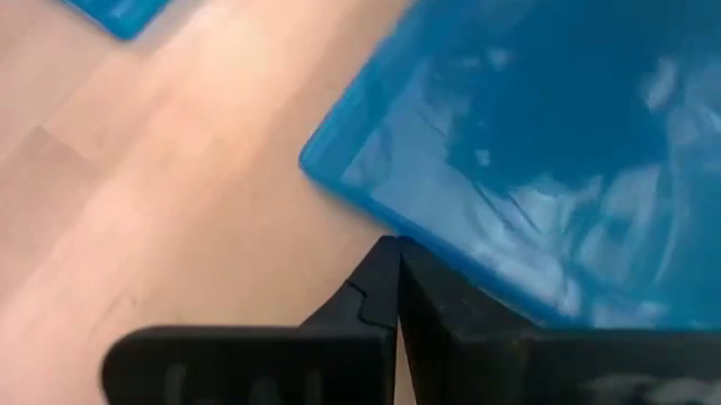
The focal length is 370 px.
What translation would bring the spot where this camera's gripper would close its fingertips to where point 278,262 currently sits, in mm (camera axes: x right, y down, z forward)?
(-35, 0, 1)

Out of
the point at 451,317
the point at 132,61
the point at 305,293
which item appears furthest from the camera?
the point at 132,61

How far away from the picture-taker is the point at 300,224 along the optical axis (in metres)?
0.114

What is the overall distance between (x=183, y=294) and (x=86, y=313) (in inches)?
1.29

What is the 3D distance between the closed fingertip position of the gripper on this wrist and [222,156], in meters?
0.070

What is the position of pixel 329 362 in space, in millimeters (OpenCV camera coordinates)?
(-3, 15, 34)

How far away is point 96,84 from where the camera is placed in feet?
0.490

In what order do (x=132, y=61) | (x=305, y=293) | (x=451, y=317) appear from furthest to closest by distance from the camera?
(x=132, y=61), (x=305, y=293), (x=451, y=317)

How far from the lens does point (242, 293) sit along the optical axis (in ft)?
0.356

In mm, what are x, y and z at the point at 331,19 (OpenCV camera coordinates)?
(-10, -71, 141)

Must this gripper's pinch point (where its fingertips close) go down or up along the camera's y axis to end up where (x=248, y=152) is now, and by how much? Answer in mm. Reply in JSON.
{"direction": "up", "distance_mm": 36}

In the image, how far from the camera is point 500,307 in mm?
66

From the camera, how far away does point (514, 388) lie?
0.041 metres

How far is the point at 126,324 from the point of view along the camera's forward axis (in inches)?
4.35

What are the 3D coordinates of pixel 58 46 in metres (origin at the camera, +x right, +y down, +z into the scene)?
(-0.135, -0.070, 0.161)

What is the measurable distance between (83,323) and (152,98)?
0.275 feet

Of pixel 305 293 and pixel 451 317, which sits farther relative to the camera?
pixel 305 293

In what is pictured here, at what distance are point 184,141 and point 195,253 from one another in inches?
1.71

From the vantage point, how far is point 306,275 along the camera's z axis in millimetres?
108

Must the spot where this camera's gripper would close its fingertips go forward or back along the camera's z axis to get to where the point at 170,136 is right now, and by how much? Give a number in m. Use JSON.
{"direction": "forward", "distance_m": 0.024}

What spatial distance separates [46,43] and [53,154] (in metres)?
0.063

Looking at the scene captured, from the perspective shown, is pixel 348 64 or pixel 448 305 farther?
pixel 348 64

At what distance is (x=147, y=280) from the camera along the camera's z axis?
0.115 m

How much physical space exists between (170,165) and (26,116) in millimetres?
76

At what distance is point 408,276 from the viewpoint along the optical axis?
0.084 meters

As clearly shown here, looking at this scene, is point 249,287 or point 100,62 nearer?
point 249,287
